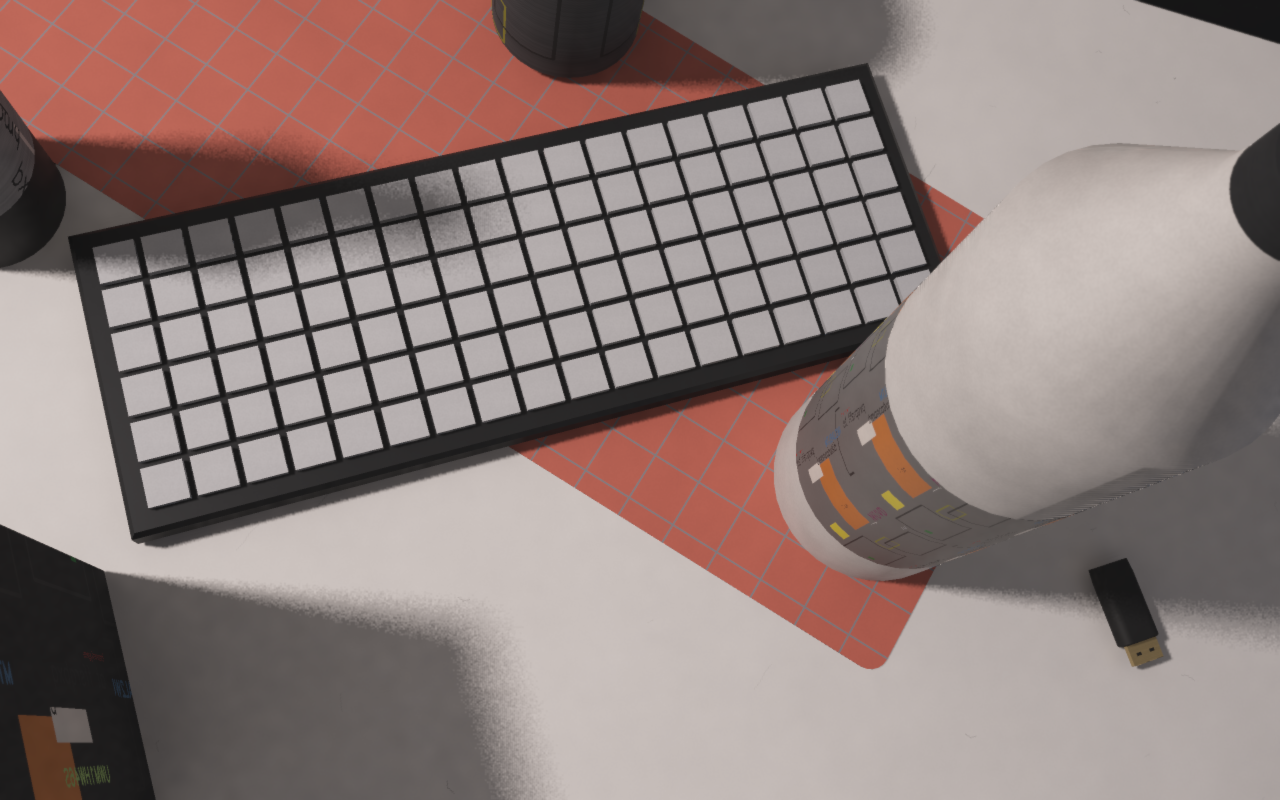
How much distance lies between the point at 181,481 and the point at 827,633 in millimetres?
267

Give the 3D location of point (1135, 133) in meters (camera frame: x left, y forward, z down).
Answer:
(-0.238, 0.608, -0.128)

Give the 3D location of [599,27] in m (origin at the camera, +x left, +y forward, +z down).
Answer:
(0.017, 0.535, -0.158)

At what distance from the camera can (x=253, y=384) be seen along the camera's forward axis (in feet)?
1.663

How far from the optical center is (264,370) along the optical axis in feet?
1.680

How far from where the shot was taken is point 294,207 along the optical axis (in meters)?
0.528

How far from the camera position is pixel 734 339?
54.0 centimetres

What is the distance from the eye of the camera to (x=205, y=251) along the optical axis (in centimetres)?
51.9

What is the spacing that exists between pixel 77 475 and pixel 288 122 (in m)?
0.175

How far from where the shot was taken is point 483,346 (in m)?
0.523

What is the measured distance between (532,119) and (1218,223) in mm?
360

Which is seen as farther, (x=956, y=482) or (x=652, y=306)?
(x=652, y=306)

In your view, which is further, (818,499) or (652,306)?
(652,306)

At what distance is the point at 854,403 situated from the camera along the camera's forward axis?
1.394 feet

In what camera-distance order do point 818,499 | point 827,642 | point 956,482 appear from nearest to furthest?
point 956,482 → point 818,499 → point 827,642

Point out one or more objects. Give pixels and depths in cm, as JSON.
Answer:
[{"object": "plug", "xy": [1126, 611], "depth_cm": 53.5}]

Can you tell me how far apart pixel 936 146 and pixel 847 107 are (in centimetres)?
5.1

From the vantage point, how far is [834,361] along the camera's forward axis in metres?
0.558
